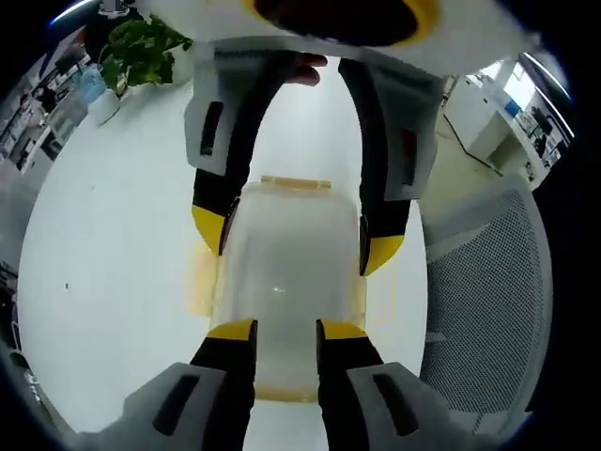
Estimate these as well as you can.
- estimated depth of the spot at pixel x=292, y=113 (centimeters): 32
- distance from camera to the spot at pixel x=328, y=211 (centimeters): 24
- the spot at pixel x=254, y=188 ↔ the spot at pixel x=292, y=113 distance (centimeters): 18
- the spot at pixel x=290, y=94 distance from the spot at pixel x=167, y=138 (centimeters): 26
- sensor-to-spot at pixel x=254, y=188 distance (centimeters): 25
